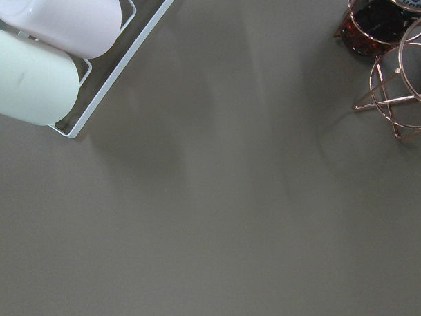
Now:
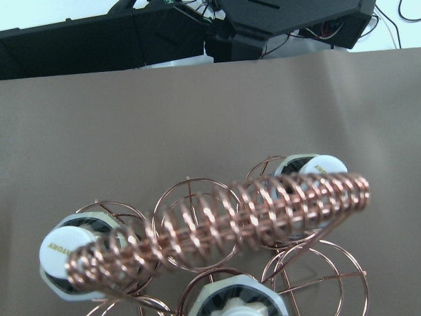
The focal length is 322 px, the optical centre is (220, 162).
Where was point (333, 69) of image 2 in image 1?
out of view
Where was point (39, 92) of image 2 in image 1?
out of view
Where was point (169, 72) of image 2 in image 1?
out of view
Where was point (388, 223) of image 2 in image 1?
out of view
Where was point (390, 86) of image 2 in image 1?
out of view
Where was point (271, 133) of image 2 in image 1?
out of view
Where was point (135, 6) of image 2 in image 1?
out of view
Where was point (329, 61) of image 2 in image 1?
out of view
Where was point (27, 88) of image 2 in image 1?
out of view
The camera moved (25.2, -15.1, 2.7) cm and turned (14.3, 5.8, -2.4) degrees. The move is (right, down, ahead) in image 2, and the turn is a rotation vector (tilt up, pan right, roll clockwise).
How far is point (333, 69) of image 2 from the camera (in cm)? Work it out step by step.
In image 1: out of view, so can't triangulate
Depth: about 50.6 cm
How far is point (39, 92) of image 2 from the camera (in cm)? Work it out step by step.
In image 1: out of view, so can't triangulate
Depth: about 46.4 cm
